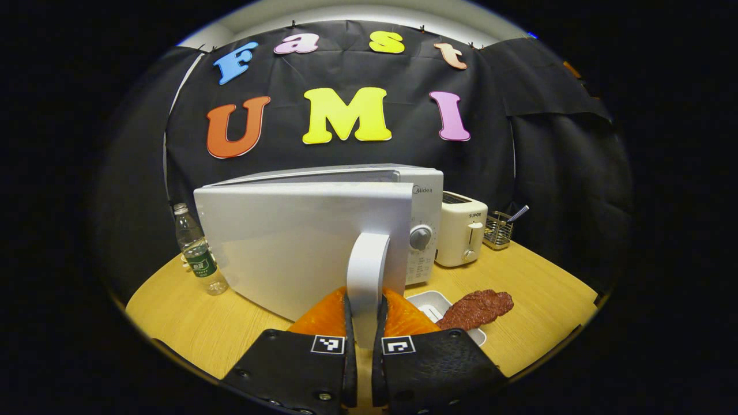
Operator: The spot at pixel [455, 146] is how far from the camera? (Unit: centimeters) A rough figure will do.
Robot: 68
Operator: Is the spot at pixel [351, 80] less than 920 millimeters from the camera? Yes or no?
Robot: yes
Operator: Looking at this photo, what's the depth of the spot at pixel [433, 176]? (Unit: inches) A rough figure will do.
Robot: 10
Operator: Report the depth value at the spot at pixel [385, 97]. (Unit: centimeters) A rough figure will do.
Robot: 62
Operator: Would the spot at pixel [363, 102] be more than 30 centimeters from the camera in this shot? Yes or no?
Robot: yes
